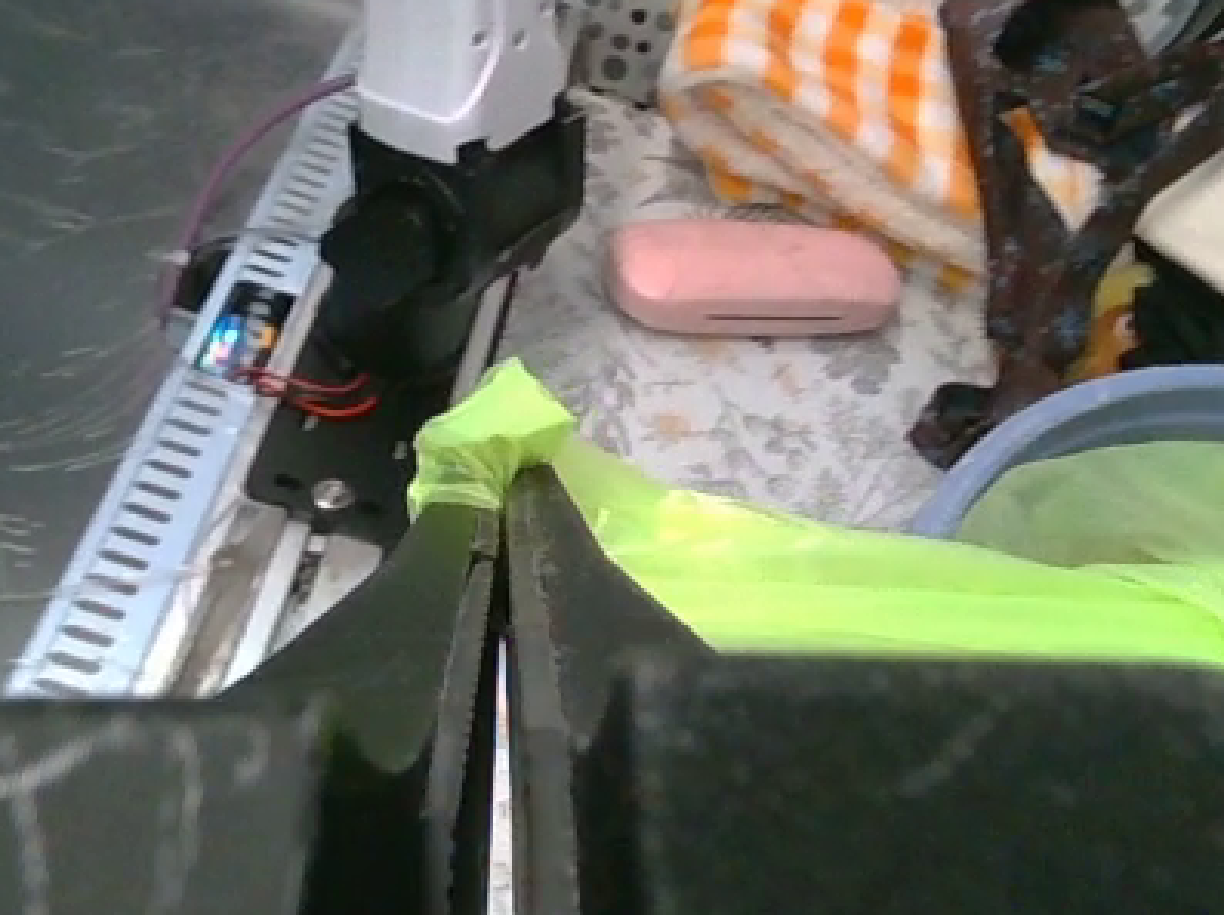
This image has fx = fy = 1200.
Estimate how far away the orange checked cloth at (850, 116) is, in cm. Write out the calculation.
Real size ~ 17.3 cm
Endpoints: (670, 55), (968, 157)
Apparent size = sqrt((968 - 670)**2 + (157 - 55)**2) = 315 px
Depth = focal length * real size / apparent size = 1200 * 17.3 / 315 = 65.9 cm
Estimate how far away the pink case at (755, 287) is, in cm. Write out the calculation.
Real size ~ 5.9 cm
Endpoints: (755, 223), (755, 334)
Apparent size = 334 - 223 = 111 px
Depth = focal length * real size / apparent size = 1200 * 5.9 / 111 = 63.8 cm
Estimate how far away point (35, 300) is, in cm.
53.3
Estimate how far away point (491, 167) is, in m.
0.444
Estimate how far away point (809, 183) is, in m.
0.662
